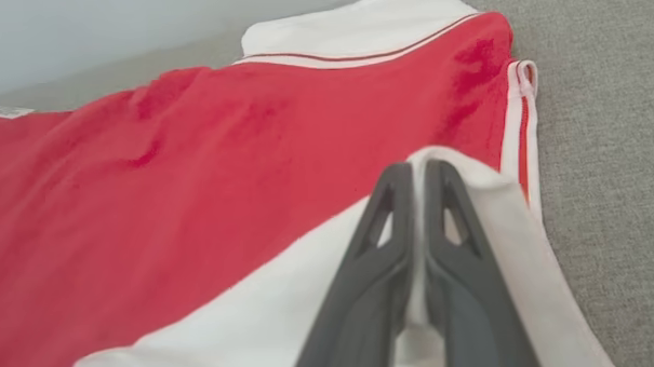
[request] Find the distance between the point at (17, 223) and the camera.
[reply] Close to 0.295 metres.
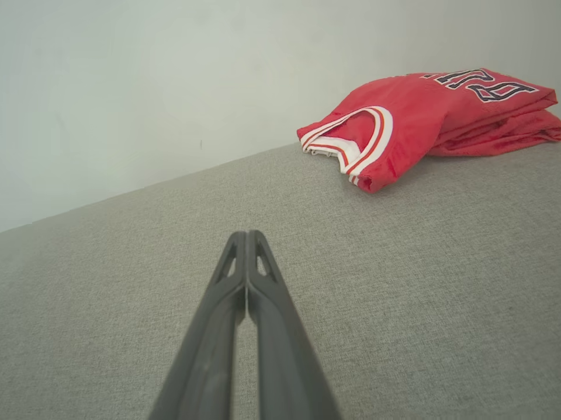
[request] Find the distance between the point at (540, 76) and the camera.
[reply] Close to 0.604 metres.
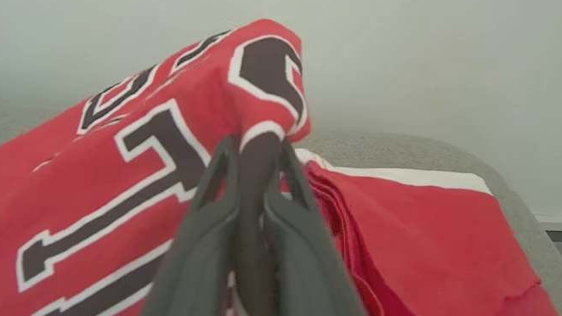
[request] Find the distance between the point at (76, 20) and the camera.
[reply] Close to 0.374 metres.
